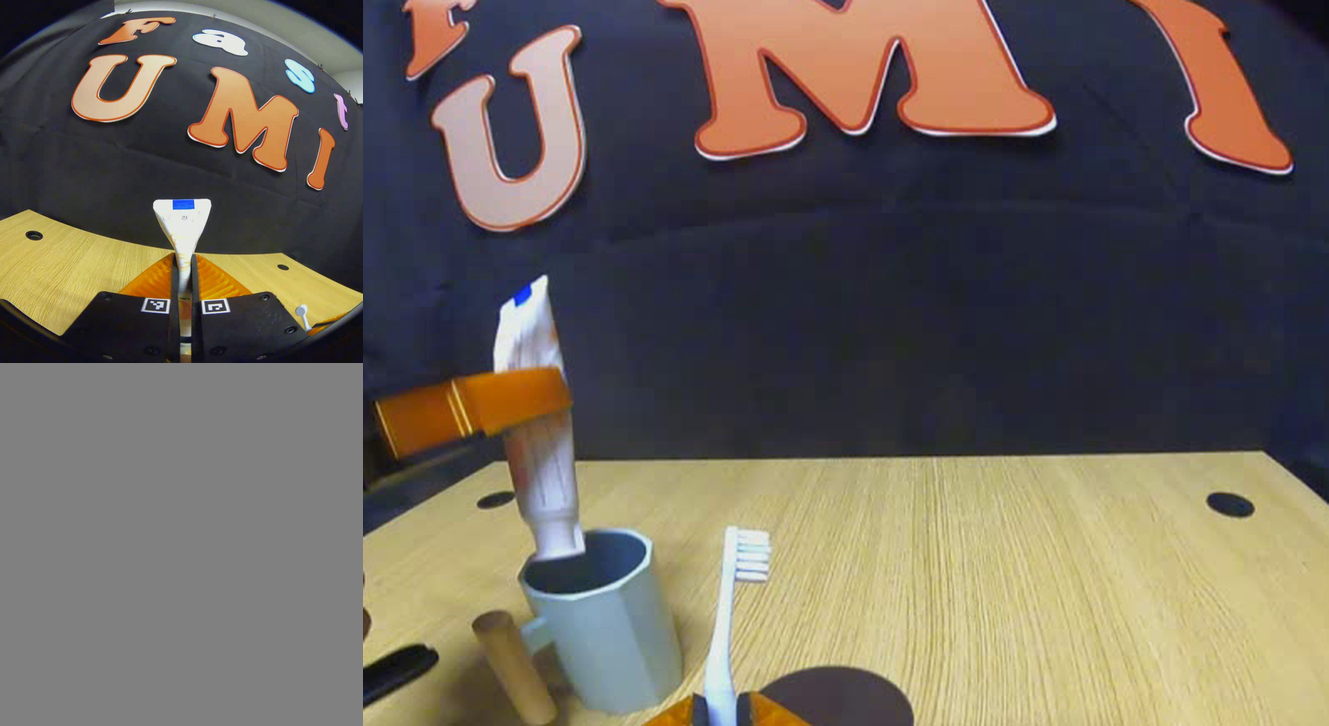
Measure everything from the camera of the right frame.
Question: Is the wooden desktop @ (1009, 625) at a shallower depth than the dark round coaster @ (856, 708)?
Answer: No

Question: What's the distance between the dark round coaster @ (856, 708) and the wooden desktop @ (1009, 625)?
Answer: Around 131 millimeters

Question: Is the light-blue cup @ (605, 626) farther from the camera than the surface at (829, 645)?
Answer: No

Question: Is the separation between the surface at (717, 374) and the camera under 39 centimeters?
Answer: No

